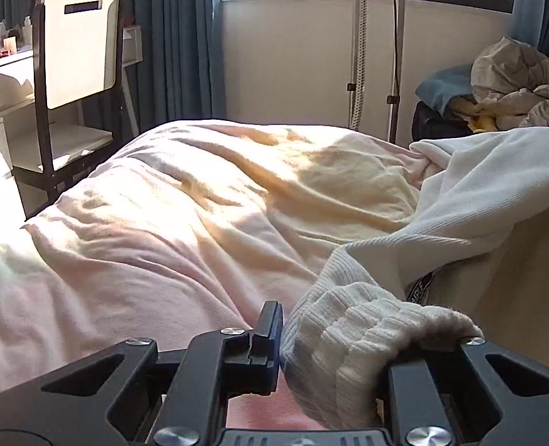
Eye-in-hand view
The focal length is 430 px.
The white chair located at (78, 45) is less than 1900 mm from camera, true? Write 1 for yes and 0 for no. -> 1
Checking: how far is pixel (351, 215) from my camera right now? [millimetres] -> 410 mm
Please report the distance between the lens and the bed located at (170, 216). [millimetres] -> 391 mm
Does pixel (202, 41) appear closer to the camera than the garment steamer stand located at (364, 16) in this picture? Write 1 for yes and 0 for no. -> 0
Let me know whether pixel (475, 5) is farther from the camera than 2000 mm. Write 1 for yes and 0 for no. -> 0
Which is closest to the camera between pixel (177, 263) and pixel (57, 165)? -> pixel (177, 263)
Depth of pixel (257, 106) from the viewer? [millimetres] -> 1771 mm
